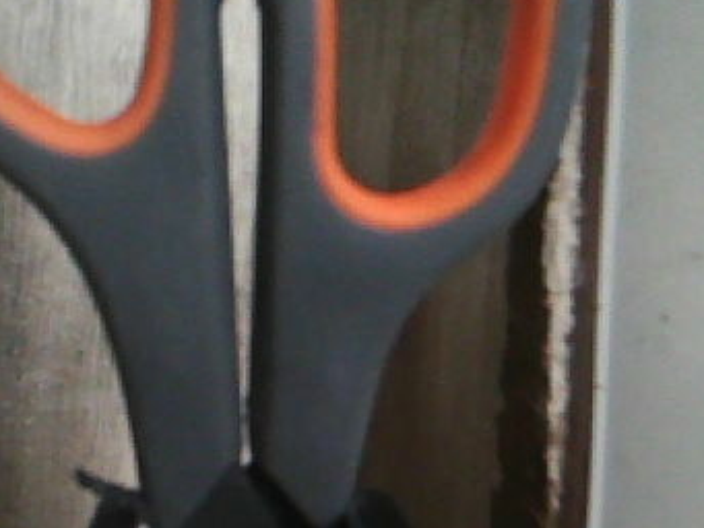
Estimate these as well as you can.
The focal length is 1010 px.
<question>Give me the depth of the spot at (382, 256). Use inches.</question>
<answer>3.8 inches.</answer>
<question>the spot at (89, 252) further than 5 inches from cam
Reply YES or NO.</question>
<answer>NO.</answer>
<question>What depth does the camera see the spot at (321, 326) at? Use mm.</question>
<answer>Roughly 98 millimetres from the viewpoint.</answer>
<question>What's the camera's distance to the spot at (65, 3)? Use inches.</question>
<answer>It's about 8.2 inches away.</answer>
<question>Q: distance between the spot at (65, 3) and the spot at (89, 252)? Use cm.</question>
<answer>Approximately 13.4 centimetres.</answer>
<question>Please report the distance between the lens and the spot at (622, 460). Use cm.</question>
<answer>It's about 16.4 centimetres away.</answer>
